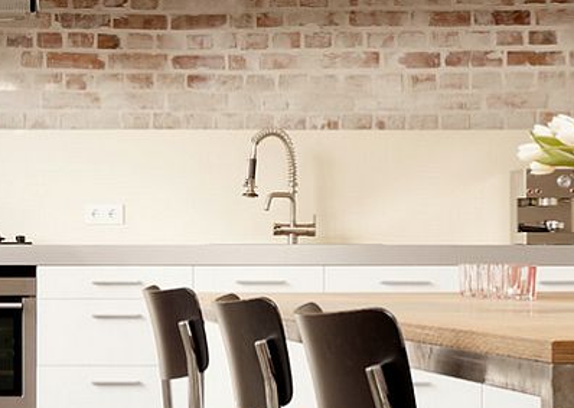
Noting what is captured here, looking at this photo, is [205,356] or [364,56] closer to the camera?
[205,356]

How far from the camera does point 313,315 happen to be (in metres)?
2.11

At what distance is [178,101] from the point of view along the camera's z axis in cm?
653

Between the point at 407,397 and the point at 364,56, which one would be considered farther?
the point at 364,56

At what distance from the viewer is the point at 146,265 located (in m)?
5.70

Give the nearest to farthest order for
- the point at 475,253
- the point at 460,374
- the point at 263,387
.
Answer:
the point at 460,374
the point at 263,387
the point at 475,253

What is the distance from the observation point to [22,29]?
649cm

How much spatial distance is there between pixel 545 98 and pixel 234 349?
3968mm

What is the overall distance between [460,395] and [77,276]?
5.07 ft

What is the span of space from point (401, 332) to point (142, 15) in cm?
453

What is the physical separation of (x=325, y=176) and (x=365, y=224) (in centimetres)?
27

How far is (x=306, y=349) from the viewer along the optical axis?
7.21 feet

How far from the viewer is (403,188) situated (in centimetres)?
649

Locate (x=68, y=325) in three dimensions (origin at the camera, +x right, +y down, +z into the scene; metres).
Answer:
(-0.84, 0.47, 5.68)

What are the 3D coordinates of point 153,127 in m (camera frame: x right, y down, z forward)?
(-0.59, -0.34, 6.53)

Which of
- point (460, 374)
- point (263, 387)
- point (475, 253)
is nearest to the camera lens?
point (460, 374)

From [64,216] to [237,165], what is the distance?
0.79 metres

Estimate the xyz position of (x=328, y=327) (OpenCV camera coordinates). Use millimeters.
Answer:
(59, 177, 2103)

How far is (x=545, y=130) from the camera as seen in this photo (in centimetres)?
284

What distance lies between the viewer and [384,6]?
21.6 ft

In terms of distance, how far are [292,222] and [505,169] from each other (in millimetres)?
979

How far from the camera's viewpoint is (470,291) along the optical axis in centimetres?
327

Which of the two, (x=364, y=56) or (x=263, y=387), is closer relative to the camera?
(x=263, y=387)
